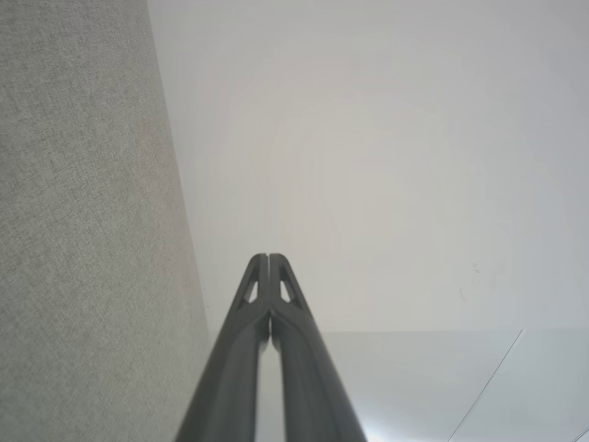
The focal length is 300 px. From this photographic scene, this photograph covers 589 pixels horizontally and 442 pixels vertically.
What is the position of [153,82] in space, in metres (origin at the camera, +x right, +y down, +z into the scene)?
(-0.153, -0.150, 0.311)

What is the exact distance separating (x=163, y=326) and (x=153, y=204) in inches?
5.29

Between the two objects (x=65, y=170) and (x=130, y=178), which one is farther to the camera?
(x=130, y=178)

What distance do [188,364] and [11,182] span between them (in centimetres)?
34.5

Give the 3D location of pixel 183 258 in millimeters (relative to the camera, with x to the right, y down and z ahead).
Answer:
(-145, 49, 387)

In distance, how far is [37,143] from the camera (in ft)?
0.506

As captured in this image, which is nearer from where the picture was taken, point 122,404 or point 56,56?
point 56,56

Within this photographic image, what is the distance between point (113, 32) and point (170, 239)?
0.687ft

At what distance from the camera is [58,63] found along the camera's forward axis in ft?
0.547

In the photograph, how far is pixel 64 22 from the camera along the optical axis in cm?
17.0

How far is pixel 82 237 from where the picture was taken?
0.192 m

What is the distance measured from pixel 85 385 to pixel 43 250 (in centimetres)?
10.4

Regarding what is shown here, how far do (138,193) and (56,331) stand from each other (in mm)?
133

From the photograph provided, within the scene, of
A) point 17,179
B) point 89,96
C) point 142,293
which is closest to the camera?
point 17,179

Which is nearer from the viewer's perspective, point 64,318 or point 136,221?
point 64,318

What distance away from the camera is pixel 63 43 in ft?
0.557

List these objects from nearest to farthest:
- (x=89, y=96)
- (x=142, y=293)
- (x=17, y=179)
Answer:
1. (x=17, y=179)
2. (x=89, y=96)
3. (x=142, y=293)

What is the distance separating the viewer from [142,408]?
0.905ft

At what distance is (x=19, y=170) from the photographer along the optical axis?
0.143 meters

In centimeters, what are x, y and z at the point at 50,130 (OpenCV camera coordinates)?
(-14.3, -5.3, 16.3)

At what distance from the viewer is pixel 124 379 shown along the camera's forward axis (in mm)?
246

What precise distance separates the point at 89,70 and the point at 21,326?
0.557 ft

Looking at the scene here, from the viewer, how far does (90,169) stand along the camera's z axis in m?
0.199
